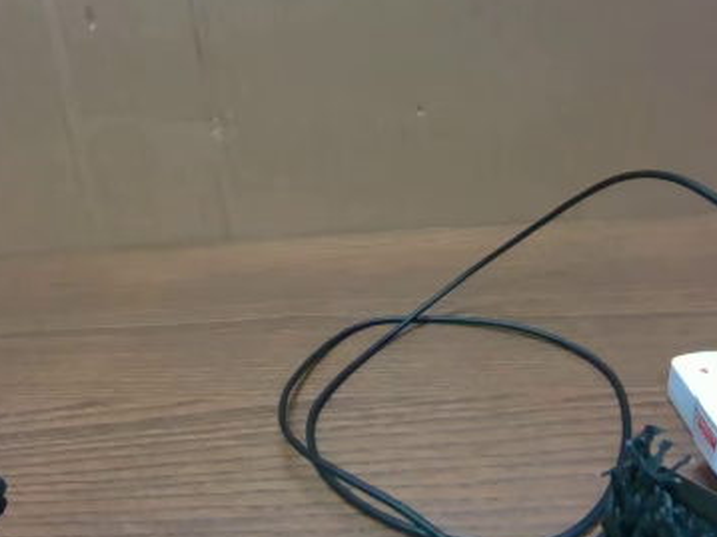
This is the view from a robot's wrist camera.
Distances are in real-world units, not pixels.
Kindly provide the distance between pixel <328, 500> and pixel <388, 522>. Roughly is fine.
4 centimetres
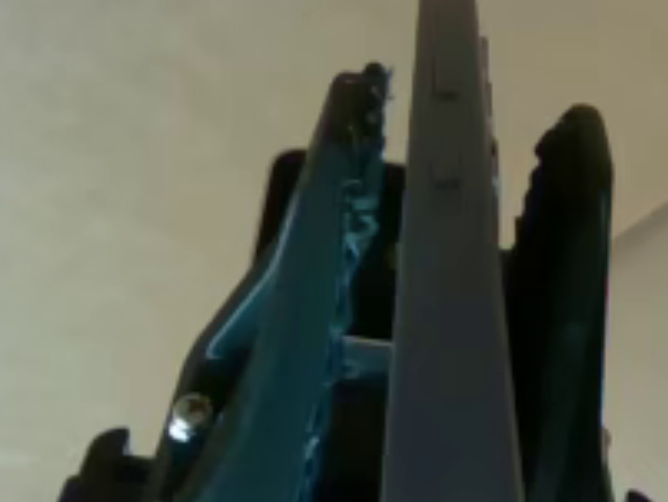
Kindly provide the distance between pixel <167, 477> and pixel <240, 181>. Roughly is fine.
49 centimetres
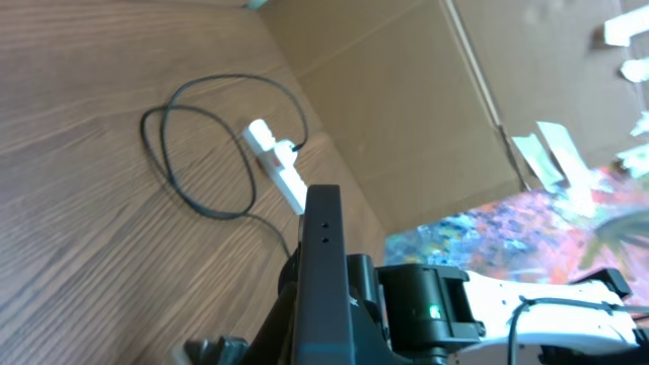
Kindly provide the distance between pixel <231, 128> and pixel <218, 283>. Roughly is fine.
29 centimetres
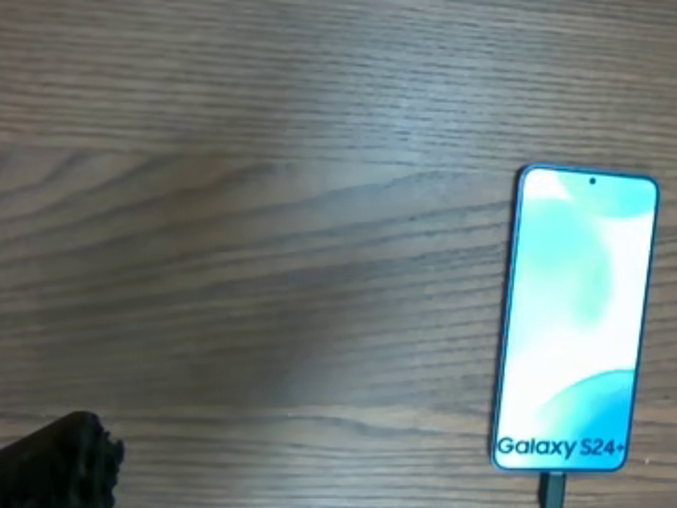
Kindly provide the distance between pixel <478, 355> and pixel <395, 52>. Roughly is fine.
16 centimetres
